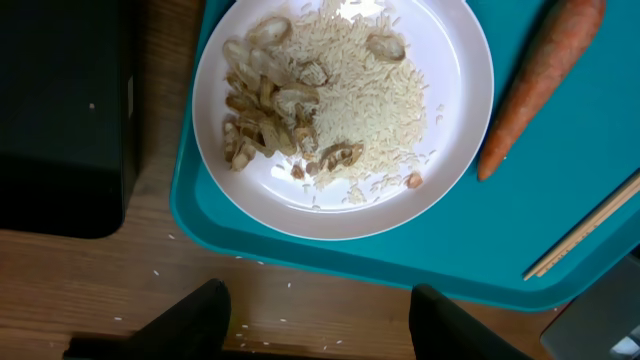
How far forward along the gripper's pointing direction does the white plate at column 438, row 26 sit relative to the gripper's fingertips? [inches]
About 5.5 in.
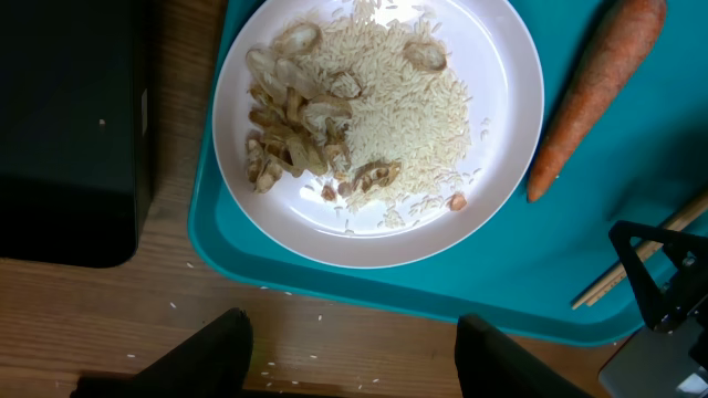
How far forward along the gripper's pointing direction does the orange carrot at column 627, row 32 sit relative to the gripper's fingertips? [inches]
About 5.1 in.
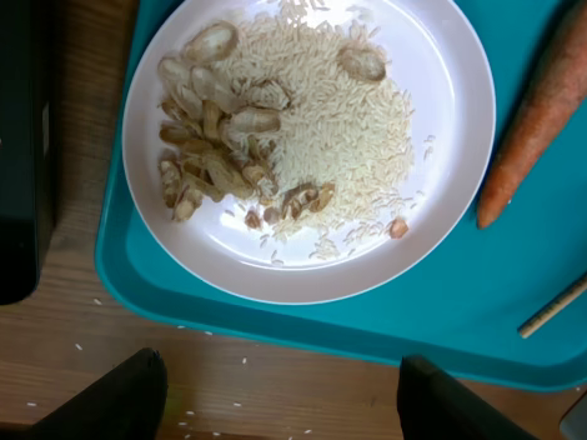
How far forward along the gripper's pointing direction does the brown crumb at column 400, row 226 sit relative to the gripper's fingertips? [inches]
About 6.0 in.
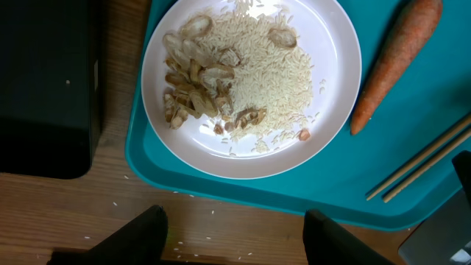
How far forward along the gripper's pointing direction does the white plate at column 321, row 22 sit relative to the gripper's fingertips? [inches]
About 5.5 in.
